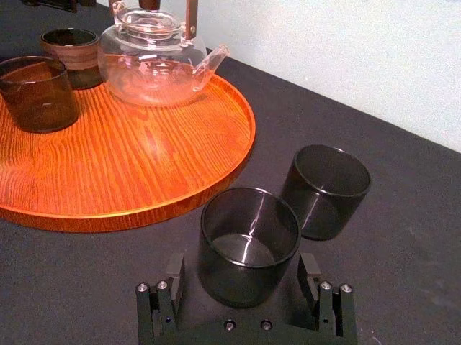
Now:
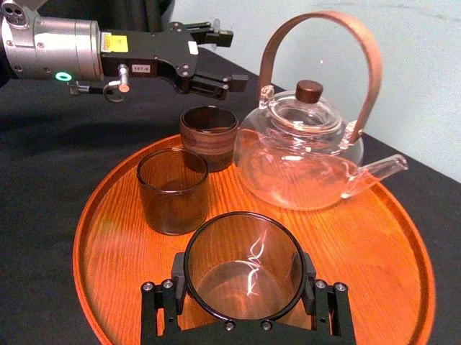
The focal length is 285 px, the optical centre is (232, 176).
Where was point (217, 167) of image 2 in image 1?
[87, 84]
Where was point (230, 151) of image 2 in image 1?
[95, 66]
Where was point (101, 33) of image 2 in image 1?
out of view
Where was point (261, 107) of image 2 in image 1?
[116, 23]
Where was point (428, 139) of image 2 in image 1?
[270, 53]
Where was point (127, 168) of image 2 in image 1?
out of view
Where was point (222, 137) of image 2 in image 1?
[84, 50]
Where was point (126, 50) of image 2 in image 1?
out of view
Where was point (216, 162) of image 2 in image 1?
[85, 77]
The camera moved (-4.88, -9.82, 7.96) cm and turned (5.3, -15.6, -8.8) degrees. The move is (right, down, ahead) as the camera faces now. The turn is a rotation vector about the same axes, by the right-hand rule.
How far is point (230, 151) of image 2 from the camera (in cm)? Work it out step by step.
Same point in image 1: (95, 66)
Lens distortion: small
Corrected for the turn = (95, 66) rotated by (-5.3, 15.6, 8.8) degrees = (198, 91)
Shift in y = 91 - 151 = -60 px
Pixels from centre = 91 - 176 = -85 px
Depth = (focal length * move down - pixels from centre * move ahead) / shift = (285 * (-9.82) - (-85) * 7.96) / (-60) = (-2798.7 - (-676.6)) / (-60) = -2122.1 / (-60) = 35.4 cm
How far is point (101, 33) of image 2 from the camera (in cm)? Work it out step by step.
Same point in image 1: out of view, so can't triangulate
Depth: about 28.7 cm
